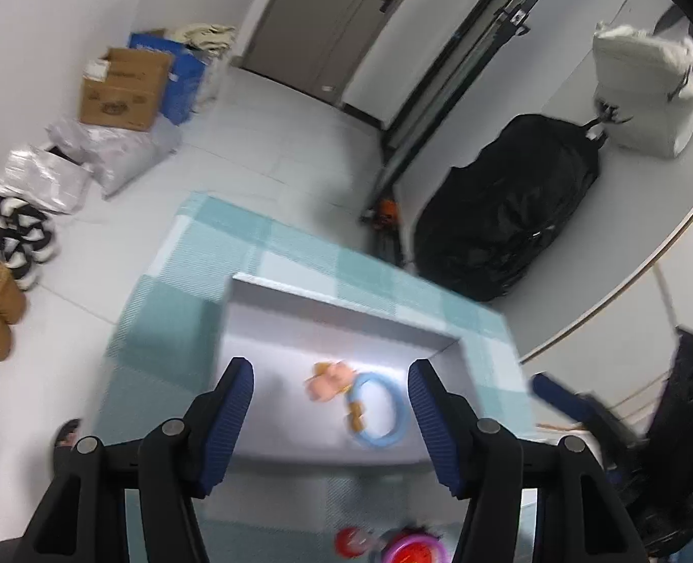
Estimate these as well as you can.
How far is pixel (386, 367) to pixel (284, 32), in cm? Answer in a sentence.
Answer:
The distance from pixel (386, 367) to pixel (284, 32) is 246.1 cm.
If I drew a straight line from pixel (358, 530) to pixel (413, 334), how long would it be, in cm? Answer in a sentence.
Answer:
Pixel (358, 530) and pixel (413, 334) are 14.6 cm apart.
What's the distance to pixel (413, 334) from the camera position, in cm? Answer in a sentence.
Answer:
The estimated depth of pixel (413, 334) from the camera is 22.7 cm.
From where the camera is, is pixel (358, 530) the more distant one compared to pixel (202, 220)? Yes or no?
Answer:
no
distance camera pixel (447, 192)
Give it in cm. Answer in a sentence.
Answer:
The distance between the lens and pixel (447, 192) is 65.8 cm.
